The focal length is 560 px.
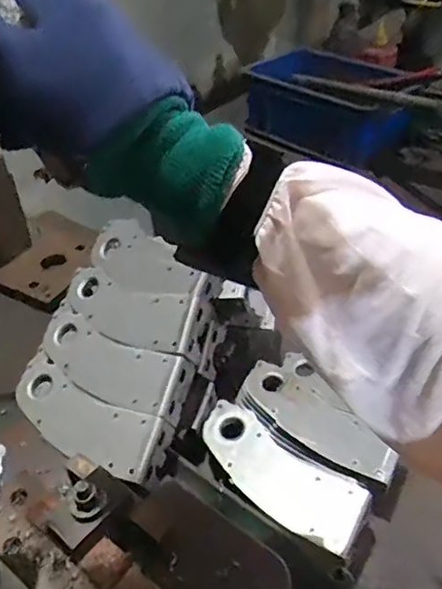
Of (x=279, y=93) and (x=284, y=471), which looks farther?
(x=279, y=93)

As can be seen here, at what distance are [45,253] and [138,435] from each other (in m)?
0.452

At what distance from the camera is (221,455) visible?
54.4 centimetres

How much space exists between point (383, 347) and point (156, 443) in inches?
10.99

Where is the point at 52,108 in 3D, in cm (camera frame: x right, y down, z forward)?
(-7.6, -8.4, 25.3)

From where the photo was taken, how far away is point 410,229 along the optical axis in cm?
28.6

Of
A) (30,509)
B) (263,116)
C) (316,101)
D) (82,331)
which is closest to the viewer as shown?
(30,509)

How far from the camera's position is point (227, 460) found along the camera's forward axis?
21.18 inches

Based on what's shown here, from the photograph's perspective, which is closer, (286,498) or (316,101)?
(286,498)

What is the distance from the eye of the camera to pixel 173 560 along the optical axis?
441 millimetres

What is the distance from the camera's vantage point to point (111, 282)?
23.88 inches

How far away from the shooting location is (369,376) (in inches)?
11.75

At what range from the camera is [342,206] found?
11.03 inches

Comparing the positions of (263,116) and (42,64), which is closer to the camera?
(42,64)

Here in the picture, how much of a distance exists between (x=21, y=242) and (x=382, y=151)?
2.074 ft

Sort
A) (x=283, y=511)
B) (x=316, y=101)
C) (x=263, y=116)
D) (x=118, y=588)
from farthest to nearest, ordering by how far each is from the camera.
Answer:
1. (x=263, y=116)
2. (x=316, y=101)
3. (x=283, y=511)
4. (x=118, y=588)

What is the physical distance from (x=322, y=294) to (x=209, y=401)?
0.334 m

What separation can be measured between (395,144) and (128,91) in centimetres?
81.6

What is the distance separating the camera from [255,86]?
3.644 feet

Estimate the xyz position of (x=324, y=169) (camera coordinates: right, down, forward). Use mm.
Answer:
(51, -62, 285)

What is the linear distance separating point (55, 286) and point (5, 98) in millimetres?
546

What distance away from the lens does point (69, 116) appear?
25.4 cm

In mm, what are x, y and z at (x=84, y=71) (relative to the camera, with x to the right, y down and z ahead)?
(-62, -101, 254)
